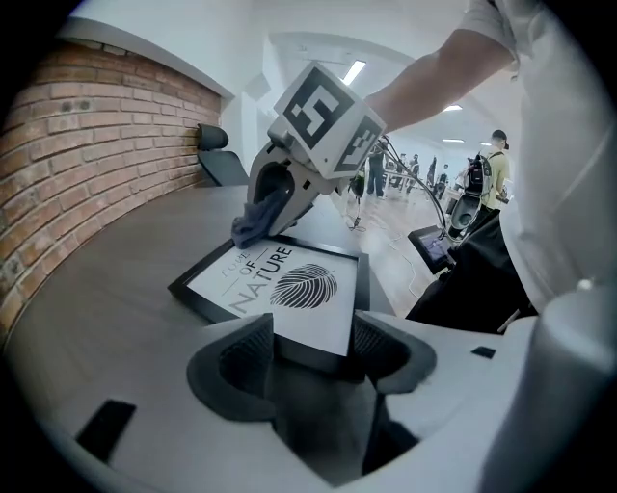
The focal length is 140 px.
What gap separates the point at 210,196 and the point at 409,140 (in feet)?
15.081

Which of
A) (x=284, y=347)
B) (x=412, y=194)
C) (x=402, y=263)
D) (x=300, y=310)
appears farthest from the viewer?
(x=412, y=194)

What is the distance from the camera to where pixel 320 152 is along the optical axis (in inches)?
4.09

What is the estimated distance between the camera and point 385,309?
13.2 cm

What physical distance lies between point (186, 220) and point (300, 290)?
0.338 metres

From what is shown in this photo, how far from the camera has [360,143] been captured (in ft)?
0.335

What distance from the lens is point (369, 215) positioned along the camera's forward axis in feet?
8.406

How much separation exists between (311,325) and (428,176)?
185.92 inches

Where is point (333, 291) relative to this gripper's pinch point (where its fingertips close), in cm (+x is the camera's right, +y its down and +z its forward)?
(1.4, -0.4, 3.8)

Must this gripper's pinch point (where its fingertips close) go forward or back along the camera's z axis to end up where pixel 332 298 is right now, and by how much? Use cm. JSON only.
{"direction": "forward", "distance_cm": 3.0}

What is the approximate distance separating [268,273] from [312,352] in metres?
0.097

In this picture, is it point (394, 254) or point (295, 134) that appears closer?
point (295, 134)

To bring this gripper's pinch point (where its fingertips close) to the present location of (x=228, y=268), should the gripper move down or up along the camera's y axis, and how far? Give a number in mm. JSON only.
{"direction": "up", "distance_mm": 23}

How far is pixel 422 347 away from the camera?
0.128 feet

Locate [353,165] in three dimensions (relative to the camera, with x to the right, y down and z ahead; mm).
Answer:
(37, -71, 119)

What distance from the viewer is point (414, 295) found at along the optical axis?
3.653ft

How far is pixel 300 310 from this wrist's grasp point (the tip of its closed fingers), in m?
0.025

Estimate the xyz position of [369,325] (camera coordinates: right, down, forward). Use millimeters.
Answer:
(31, 45, 70)

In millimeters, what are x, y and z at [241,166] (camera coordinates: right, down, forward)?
(-583, -647, 1055)

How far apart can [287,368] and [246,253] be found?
0.490 feet

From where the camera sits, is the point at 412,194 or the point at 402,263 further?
the point at 412,194

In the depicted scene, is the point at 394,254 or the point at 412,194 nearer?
the point at 394,254

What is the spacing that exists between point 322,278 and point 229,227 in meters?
0.210

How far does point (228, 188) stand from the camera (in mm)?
561

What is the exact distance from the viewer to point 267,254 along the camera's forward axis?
19.3cm

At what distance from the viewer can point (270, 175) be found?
0.604 feet

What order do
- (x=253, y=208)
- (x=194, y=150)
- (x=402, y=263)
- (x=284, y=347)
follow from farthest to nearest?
(x=402, y=263) > (x=194, y=150) > (x=253, y=208) > (x=284, y=347)
